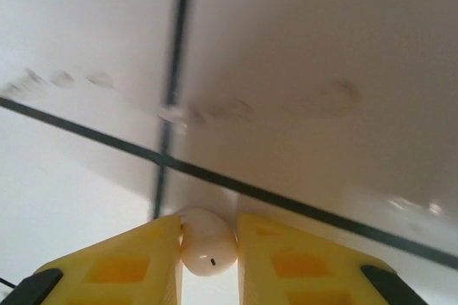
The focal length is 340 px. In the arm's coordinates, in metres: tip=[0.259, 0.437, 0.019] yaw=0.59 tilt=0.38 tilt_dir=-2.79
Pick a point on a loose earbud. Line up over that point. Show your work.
Loose earbud: at (203, 235)
Where the gripper would land: (208, 232)
Error right in the picture: about -0.001 m
Error up in the picture: about 0.001 m
Picture right, in the arm's axes = (cos(yaw), sin(yaw)) = (cos(0.59), sin(0.59)) = (0.831, 0.556)
Picture up, in the arm's axes = (-sin(yaw), cos(yaw)) = (-0.556, 0.831)
Move = error right * picture right + error up * picture up = -0.001 * (0.831, 0.556) + 0.001 * (-0.556, 0.831) = (-0.001, 0.000) m
New position = tip + move = (0.259, 0.437) + (-0.001, 0.000) = (0.258, 0.437) m
Distance to move = sqrt((-0.001)^2 + 0.000^2) = 0.001 m
Lined up to begin with (within 0.02 m)? 0.001 < 0.02, so yes
